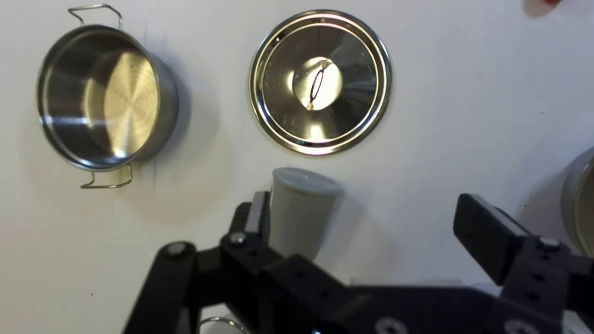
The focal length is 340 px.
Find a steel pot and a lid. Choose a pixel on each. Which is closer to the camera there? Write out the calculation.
Steel pot: at (108, 101), depth ≈ 26.7 cm
Lid: at (320, 77), depth ≈ 23.7 cm
Compare the depths: 23.7 < 26.7
Closer: lid
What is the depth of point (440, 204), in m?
0.230
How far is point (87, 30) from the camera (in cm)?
22.9
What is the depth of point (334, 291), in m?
0.086
